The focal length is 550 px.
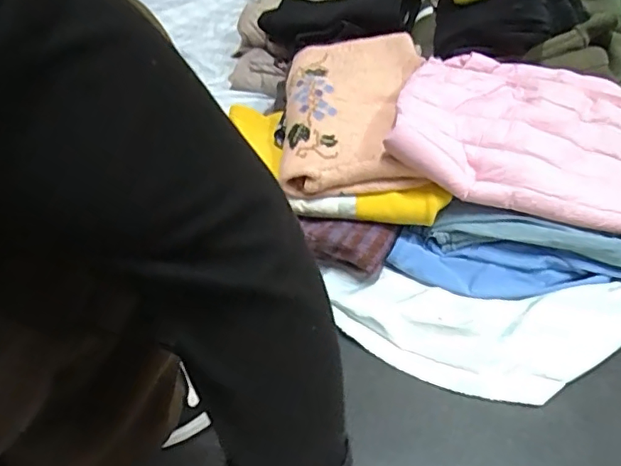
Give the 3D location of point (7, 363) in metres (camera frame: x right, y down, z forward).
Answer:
(-0.168, 0.072, 0.314)

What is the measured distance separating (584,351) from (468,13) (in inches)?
20.13

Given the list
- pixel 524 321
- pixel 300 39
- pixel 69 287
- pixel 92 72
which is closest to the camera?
pixel 92 72

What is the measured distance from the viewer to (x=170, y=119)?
9.46 inches

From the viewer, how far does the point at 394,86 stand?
762 mm

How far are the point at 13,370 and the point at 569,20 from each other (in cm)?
78.7

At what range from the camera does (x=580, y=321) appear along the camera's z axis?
23.86 inches

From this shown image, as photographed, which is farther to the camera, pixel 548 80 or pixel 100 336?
pixel 548 80

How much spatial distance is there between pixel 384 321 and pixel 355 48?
1.412 ft

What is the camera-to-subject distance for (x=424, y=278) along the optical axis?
2.225ft

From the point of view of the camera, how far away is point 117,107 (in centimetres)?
22.5

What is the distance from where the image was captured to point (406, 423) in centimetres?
57.3

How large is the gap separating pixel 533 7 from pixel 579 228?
33.4 centimetres

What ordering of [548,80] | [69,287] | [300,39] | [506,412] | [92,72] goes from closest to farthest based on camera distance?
1. [92,72]
2. [69,287]
3. [506,412]
4. [548,80]
5. [300,39]

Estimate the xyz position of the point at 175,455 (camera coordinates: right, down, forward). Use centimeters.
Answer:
(-13.7, 22.6, 56.5)

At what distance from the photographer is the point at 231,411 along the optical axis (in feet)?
1.001

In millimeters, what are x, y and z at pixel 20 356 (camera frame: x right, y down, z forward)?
(-162, 69, 315)

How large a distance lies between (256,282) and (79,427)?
24.5 centimetres

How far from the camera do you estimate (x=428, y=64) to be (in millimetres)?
736

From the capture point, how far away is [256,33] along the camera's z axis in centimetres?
106.6

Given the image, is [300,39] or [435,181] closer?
[435,181]

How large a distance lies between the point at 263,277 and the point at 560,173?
50.5cm

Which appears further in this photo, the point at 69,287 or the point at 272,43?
the point at 272,43
